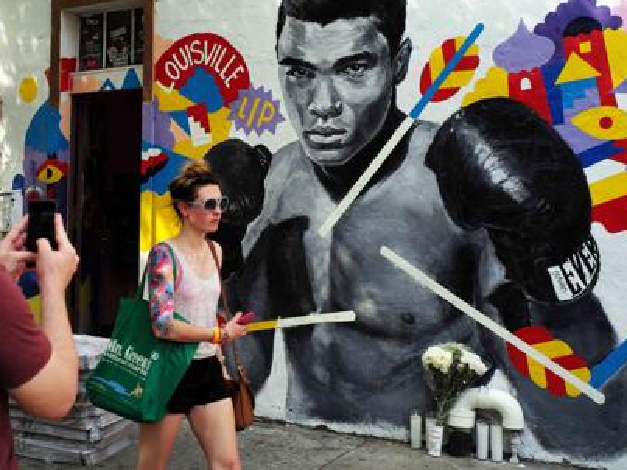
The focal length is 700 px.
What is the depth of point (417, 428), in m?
5.051
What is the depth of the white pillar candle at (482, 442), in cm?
481.2
